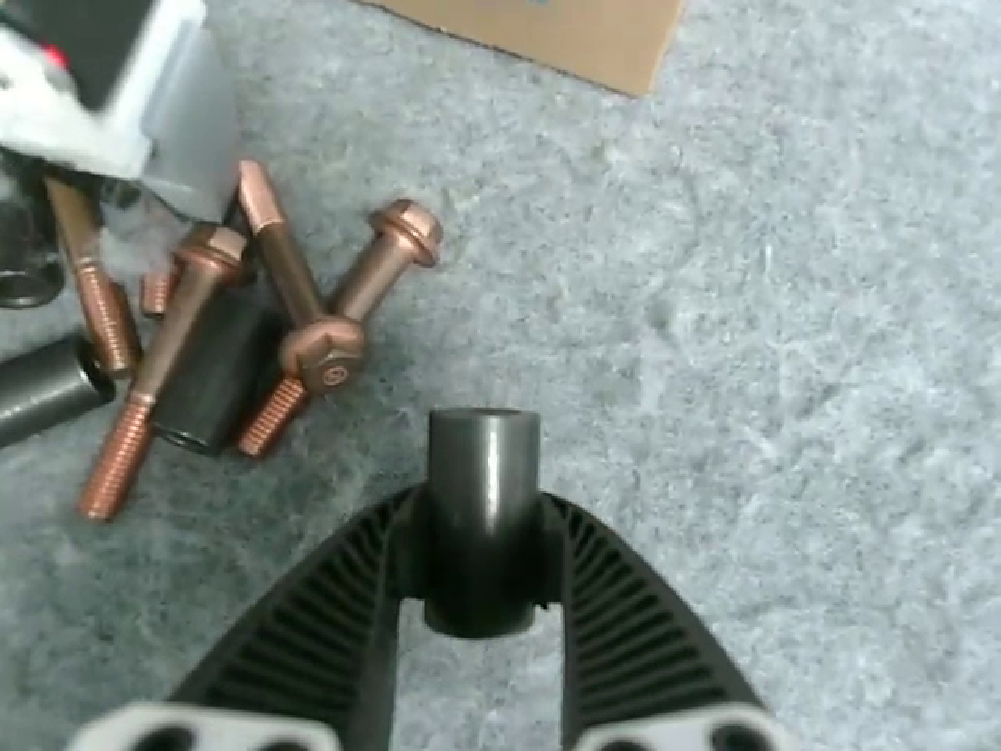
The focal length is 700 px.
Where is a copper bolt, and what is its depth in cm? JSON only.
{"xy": [210, 254], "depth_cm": 17.3}
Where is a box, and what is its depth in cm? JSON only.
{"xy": [610, 43], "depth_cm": 20.0}
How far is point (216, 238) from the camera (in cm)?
17.4
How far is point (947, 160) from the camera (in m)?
0.218
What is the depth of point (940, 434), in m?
0.185
